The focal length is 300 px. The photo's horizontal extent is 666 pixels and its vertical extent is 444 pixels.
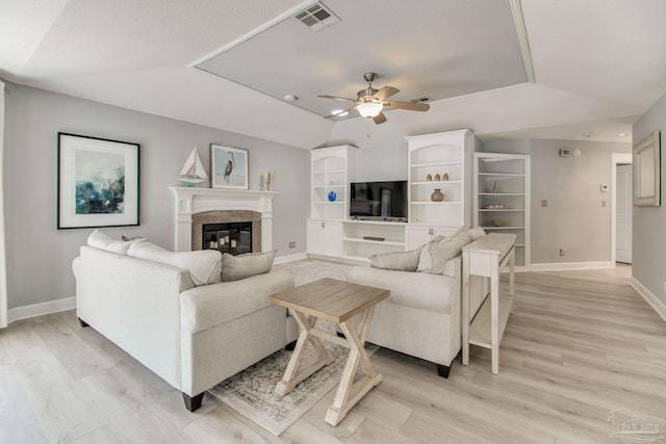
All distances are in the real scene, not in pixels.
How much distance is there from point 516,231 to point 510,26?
3.82 metres

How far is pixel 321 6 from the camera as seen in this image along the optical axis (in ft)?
7.72

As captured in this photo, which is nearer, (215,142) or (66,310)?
(66,310)

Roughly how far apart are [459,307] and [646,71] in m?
2.93

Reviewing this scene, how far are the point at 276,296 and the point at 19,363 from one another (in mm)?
2094

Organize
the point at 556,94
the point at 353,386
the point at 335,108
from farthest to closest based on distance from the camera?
the point at 335,108
the point at 556,94
the point at 353,386

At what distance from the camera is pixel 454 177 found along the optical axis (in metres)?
5.25

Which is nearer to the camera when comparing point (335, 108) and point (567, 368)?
point (567, 368)

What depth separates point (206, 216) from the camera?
474 cm

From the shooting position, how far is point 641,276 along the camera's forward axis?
3.93m

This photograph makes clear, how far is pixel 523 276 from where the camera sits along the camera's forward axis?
4.94 m

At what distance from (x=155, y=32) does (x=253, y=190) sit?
121 inches

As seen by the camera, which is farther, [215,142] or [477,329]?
[215,142]

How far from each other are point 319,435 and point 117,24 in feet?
10.2

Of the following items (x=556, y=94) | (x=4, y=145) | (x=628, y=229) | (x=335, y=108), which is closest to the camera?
(x=4, y=145)

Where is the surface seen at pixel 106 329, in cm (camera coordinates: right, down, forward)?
(-180, 85, 241)

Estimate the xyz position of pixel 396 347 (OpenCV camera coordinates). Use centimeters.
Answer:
(46, 91, 220)

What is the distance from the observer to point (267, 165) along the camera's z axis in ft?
18.9

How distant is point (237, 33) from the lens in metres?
2.71

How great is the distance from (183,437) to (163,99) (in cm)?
382

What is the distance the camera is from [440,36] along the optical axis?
2.78m

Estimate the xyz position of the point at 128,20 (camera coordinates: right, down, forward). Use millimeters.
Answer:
(-1521, -1501, 2258)

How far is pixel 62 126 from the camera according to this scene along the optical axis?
3395mm
